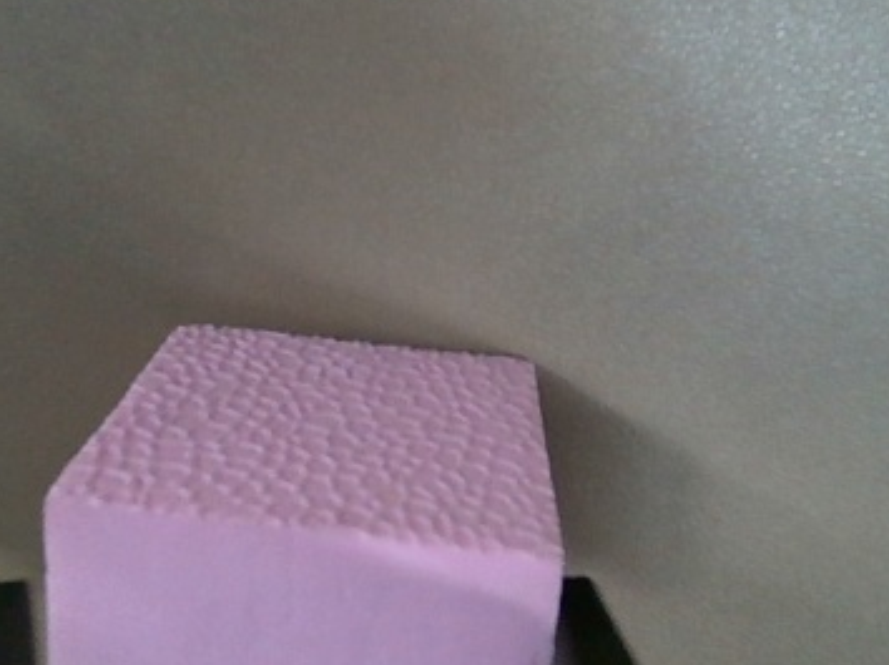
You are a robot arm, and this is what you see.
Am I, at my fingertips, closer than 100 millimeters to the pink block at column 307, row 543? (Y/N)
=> Y
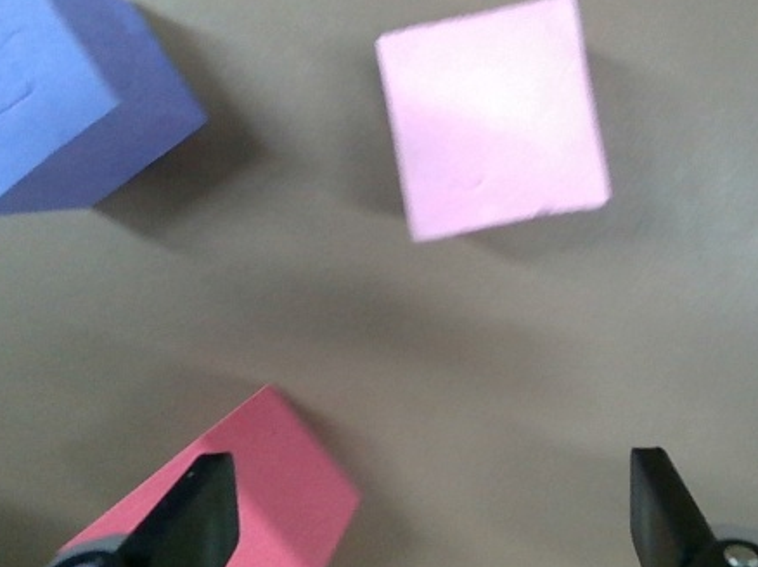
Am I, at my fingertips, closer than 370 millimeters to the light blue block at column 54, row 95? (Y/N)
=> Y
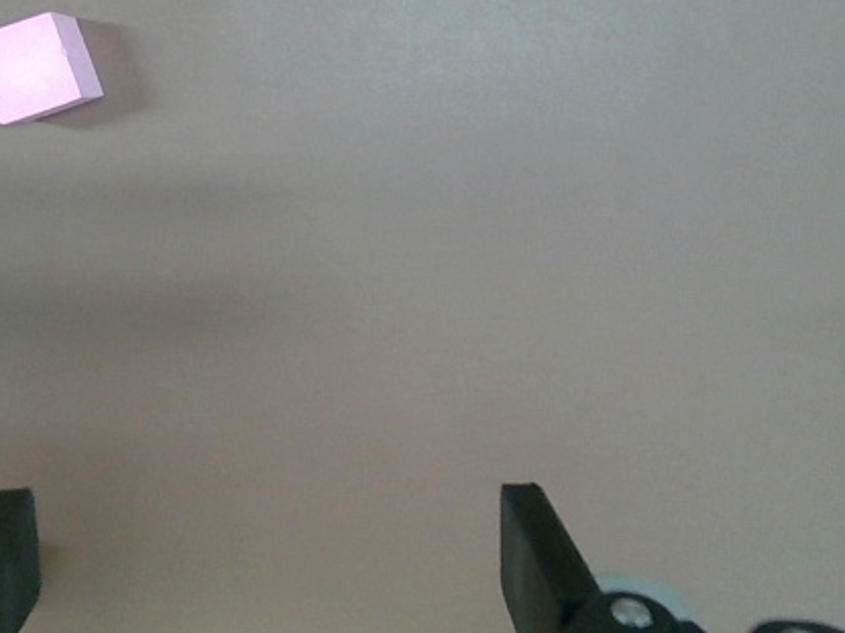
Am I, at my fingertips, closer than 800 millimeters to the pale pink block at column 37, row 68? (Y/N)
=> Y
